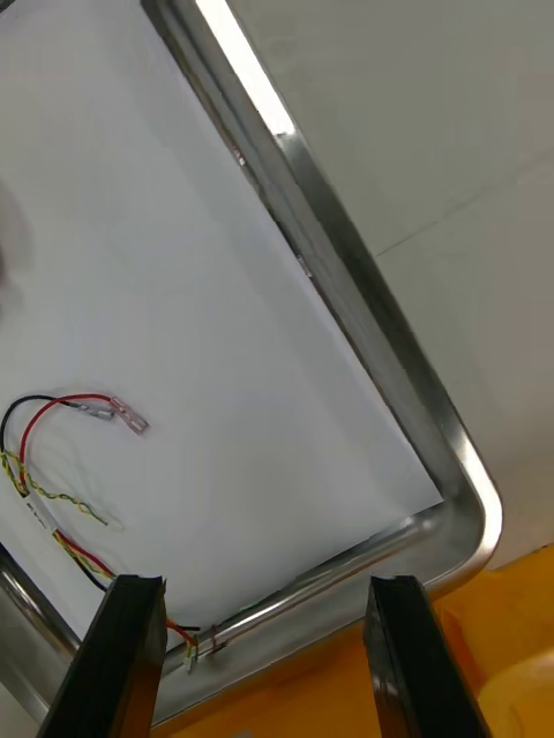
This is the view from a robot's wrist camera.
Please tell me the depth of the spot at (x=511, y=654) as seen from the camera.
19.6 centimeters.
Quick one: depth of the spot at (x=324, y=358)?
22.3 centimeters.
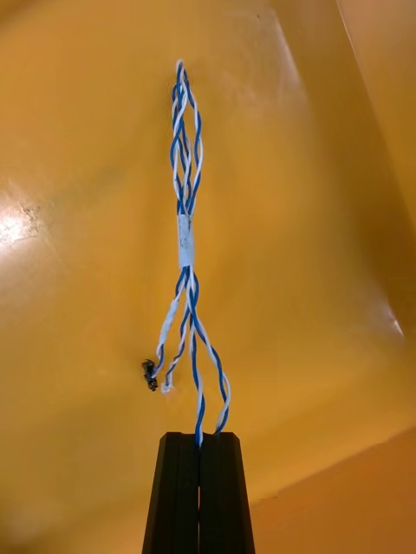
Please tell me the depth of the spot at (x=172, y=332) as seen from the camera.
16.8 centimeters.
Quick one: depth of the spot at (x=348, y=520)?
17.7 centimeters.
